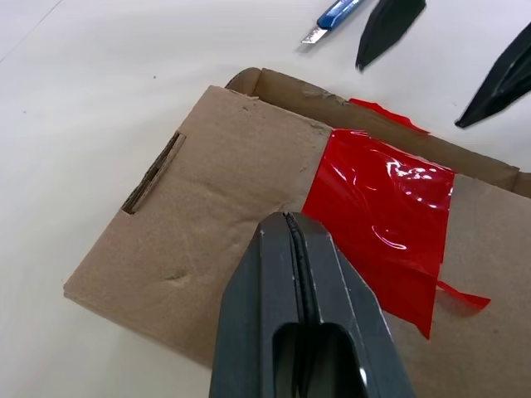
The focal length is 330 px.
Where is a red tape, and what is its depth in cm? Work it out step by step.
Location: (380, 198)
Endpoints: (331, 134), (470, 302)
Size in pixels = sqrt((470 - 331)**2 + (302 - 134)**2) = 218 px
Real size ~ 7.0 cm
Depth = focal length * real size / size in pixels = 330 * 7.0 / 218 = 10.6 cm
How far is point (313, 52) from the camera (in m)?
0.210
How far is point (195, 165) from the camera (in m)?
0.112
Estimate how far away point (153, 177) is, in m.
0.111
